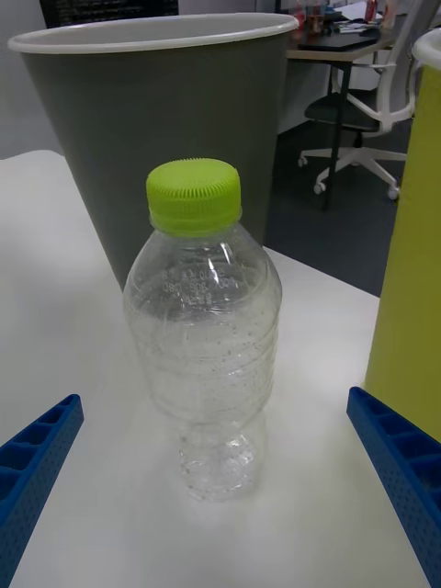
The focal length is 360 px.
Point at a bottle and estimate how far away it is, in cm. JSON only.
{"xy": [202, 313], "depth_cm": 12.3}
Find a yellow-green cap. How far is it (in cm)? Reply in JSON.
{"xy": [181, 197], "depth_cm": 10.9}
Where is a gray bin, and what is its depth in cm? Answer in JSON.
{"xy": [115, 105], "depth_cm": 21.5}
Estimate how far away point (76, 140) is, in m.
0.245
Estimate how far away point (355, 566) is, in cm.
20.1
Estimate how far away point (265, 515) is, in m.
0.224
